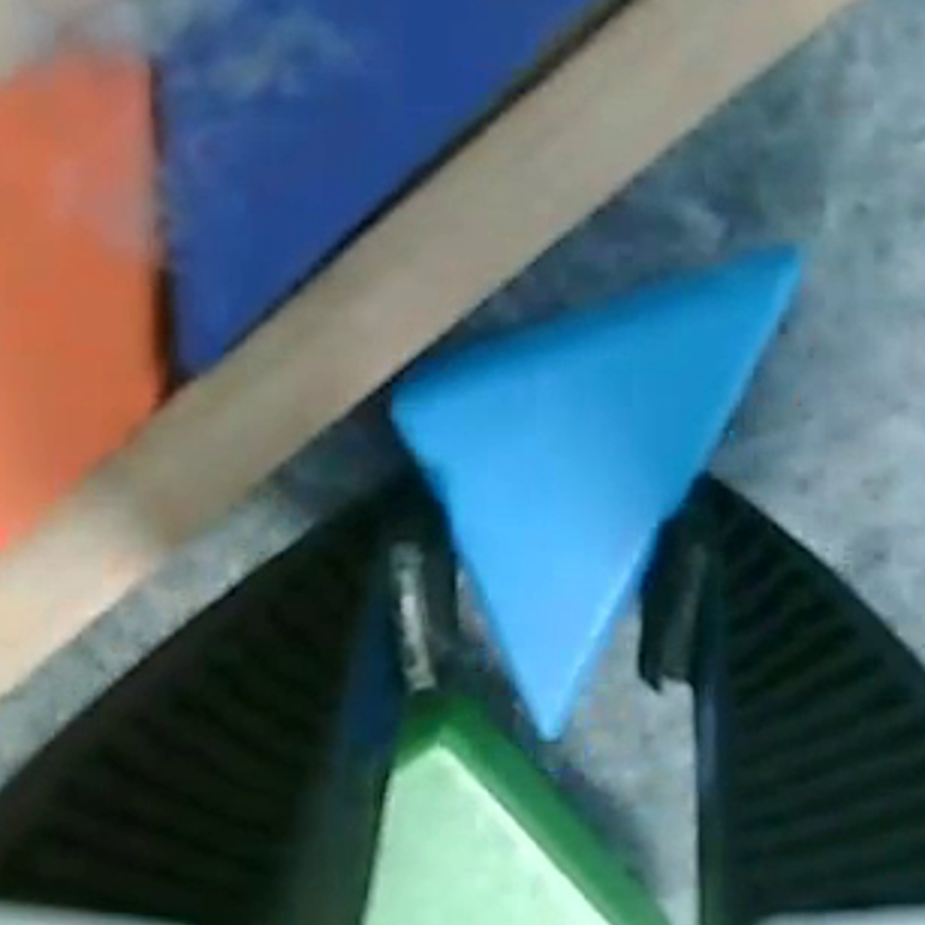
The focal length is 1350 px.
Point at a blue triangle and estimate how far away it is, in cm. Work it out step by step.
Location: (558, 435)
Edge pixels: (429, 363), (683, 501)
Size in the image = √((683 − 429)² + (501 − 363)²) = 289 px
Actual size ≈ 2.3 cm
Distance = focal length × actual size / size in the image = 1350 × 2.3 / 289 = 10.7 cm
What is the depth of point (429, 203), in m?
0.103
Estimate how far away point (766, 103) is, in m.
0.109
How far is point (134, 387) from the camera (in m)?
0.104
